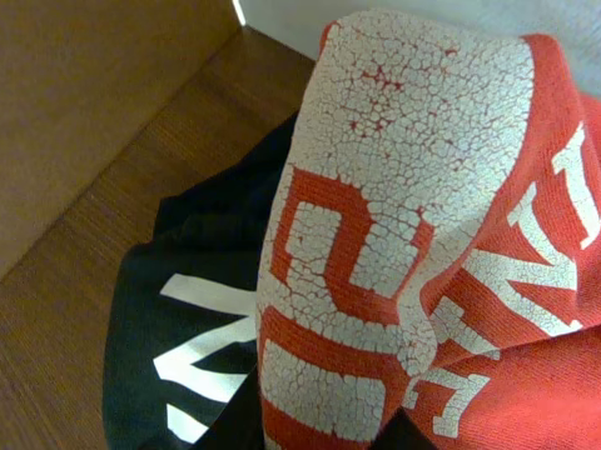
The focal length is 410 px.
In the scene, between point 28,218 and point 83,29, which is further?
point 28,218

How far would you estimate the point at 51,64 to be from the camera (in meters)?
0.30

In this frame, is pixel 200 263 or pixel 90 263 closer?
pixel 200 263

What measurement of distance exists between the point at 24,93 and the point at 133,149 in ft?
0.33

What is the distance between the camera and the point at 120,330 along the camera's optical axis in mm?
242

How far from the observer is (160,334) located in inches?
8.83

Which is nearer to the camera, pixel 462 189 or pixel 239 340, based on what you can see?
pixel 462 189

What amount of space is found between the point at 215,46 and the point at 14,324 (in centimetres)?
30.5

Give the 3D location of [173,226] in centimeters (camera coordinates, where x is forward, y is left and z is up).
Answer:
(29.4, 9.0, -0.1)

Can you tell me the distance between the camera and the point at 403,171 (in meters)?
0.07

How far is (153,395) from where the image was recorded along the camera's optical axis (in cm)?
22.9

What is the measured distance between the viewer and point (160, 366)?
22.4 centimetres

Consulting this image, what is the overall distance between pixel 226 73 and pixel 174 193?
5.15 inches

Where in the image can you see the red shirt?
(442, 238)

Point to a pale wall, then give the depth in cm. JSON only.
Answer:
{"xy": [29, 138], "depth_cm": 31.1}

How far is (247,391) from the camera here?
0.07m

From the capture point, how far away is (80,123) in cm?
33.8

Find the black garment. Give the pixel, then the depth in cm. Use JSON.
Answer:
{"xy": [187, 338], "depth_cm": 21.7}

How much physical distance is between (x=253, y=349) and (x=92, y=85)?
0.26 meters

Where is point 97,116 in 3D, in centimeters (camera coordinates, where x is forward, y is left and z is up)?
(34.6, 16.9, 9.0)
